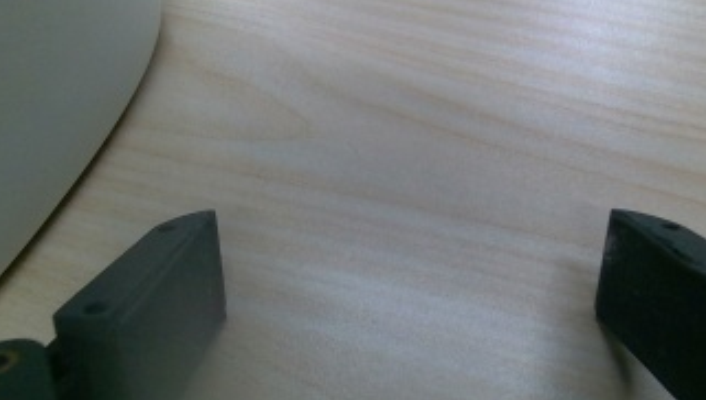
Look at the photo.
Looking at this photo, what's the depth of point (45, 183)? I need it in centimeters. Roughly is fine. 12 cm.
Looking at this photo, what's the depth of point (9, 126)? I need it in centimeters. Roughly is fine. 10 cm.
Looking at this photo, what's the depth of point (126, 242)? I need it in centimeters. Roughly is fine. 12 cm.
